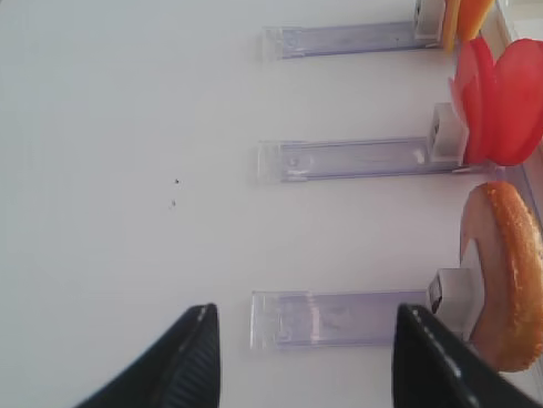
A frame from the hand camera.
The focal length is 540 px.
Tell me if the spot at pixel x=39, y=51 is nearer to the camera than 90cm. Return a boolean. true
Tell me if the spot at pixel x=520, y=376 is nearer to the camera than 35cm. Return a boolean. true
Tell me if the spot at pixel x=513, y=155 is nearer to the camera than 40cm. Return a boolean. true
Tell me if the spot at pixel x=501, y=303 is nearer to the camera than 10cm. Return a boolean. false
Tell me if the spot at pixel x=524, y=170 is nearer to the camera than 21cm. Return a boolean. false
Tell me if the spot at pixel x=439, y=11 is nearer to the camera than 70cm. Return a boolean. true
